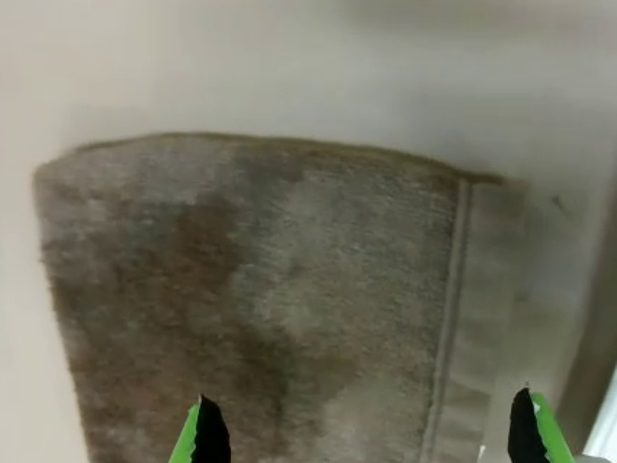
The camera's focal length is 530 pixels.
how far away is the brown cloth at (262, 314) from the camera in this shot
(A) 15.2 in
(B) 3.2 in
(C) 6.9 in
C
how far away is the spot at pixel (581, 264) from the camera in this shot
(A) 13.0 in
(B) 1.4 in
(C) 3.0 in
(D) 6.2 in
D
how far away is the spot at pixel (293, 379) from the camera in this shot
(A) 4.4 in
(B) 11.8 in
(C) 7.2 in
C
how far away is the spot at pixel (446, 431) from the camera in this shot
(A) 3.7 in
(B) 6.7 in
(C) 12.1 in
B
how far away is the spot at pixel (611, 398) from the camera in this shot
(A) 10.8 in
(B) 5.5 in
B
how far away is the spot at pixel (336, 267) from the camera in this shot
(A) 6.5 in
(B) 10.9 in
A
